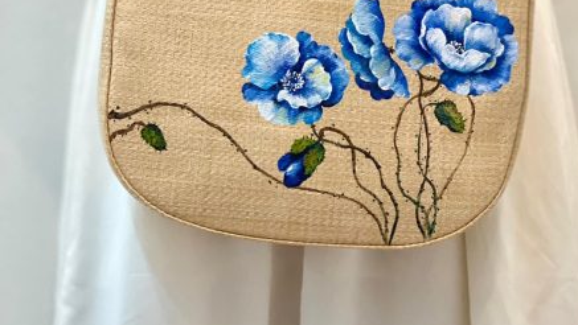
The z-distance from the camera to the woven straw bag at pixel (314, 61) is 87.7 centimeters.
